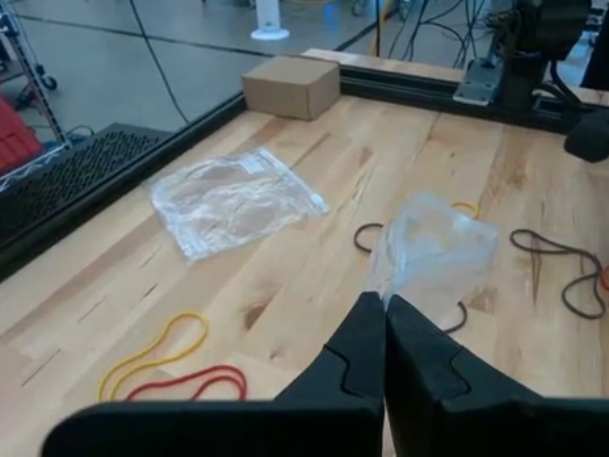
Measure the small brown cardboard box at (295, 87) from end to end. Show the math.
True span ≈ 14.1 cm
Opposite edges: (243, 87), (339, 87)
Apparent span = 339 - 243 = 96 px
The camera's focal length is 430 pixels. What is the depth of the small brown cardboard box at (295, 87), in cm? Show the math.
Distance = focal length * true span / apparent span = 430 * 14.1 / 96 = 63.2 cm
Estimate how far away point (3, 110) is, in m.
1.115
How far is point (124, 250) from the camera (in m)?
0.403
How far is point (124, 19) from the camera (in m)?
3.900
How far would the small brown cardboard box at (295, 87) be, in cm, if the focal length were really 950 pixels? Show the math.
Distance = focal length * true span / apparent span = 950 * 14.1 / 96 = 139.5 cm
